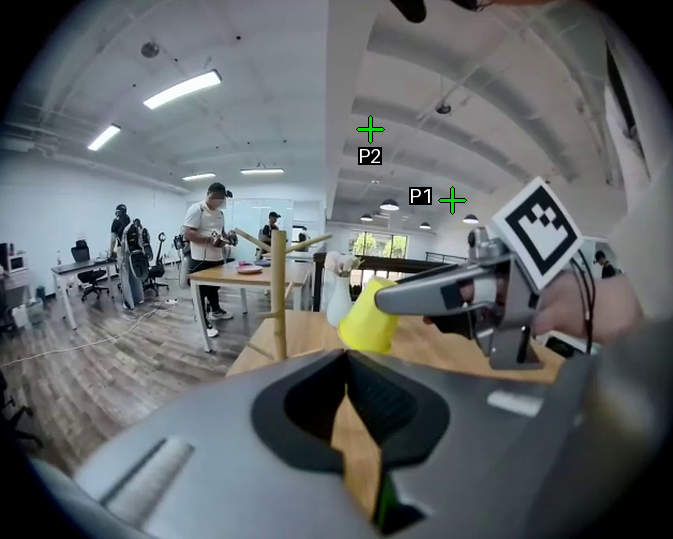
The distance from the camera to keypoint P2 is 2.86 meters.
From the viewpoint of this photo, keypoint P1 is 5.29 meters away.
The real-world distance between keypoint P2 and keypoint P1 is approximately 4.59 meters.
